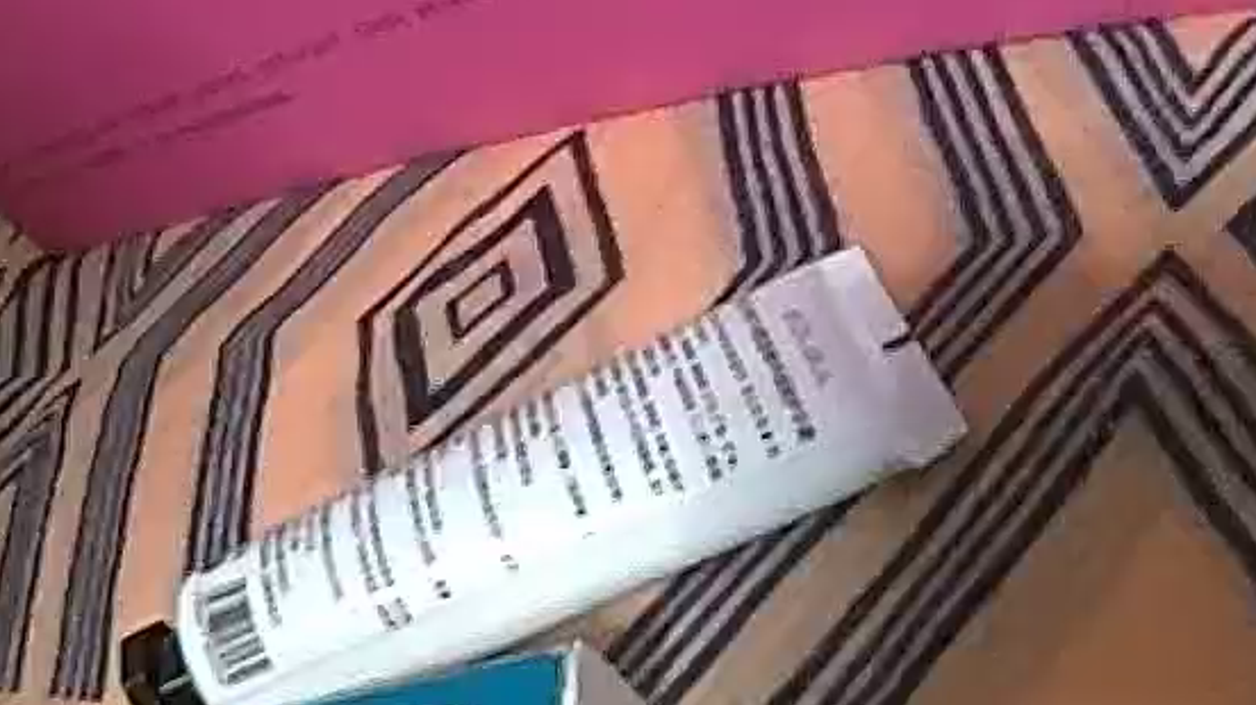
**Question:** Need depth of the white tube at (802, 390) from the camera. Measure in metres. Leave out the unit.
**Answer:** 0.149

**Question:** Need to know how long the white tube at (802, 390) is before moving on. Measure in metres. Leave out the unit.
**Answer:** 0.097

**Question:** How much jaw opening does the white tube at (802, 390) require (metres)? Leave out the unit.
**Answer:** 0.026

